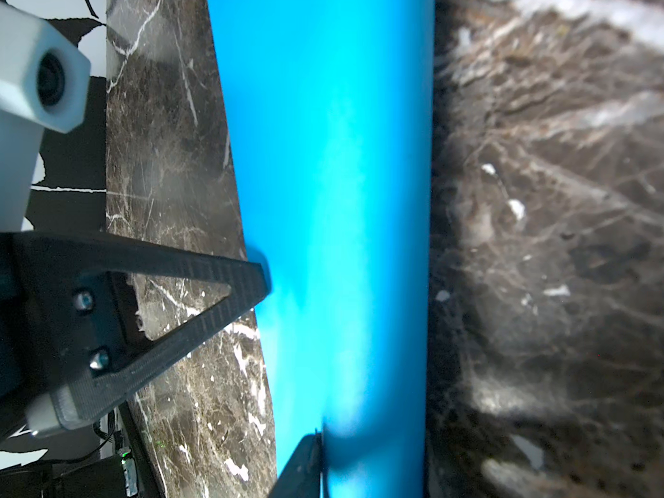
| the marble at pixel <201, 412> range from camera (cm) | 22.7 |
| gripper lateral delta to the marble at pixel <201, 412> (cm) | 11.8 left |
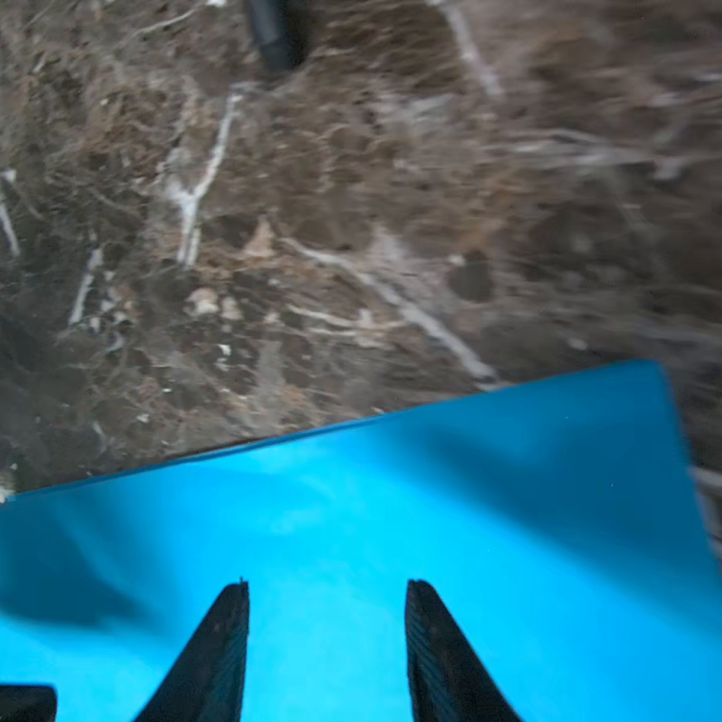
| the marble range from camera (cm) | 19.7 |
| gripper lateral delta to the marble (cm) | 10.7 left |
